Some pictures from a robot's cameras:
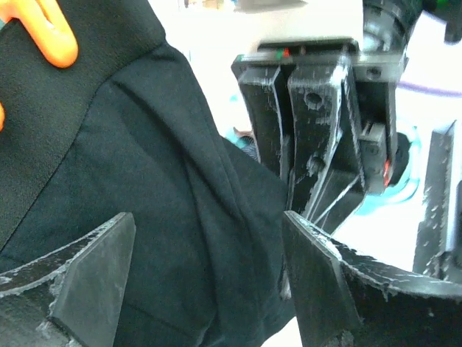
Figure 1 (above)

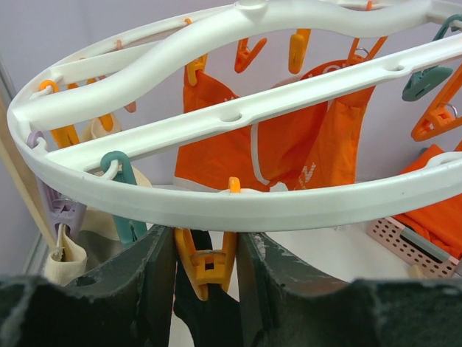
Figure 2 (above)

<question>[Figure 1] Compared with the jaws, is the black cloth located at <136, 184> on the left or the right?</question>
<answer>Left</answer>
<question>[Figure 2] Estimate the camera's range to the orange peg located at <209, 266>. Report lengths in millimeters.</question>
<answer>About 137 millimeters</answer>
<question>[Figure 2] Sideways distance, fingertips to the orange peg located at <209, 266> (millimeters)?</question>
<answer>Right by 1 millimeter</answer>
